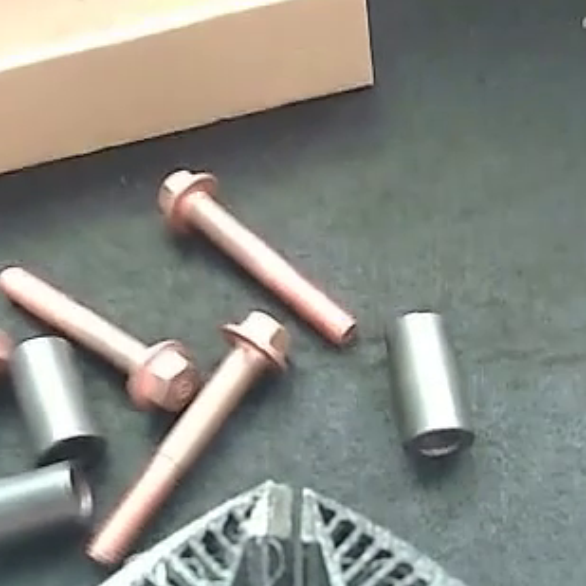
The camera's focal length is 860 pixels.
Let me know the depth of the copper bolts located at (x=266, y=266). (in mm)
254 mm
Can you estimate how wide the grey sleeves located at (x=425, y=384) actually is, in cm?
1.7 cm
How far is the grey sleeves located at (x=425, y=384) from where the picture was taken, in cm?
22.2 cm
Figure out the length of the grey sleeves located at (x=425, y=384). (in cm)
4.0 cm
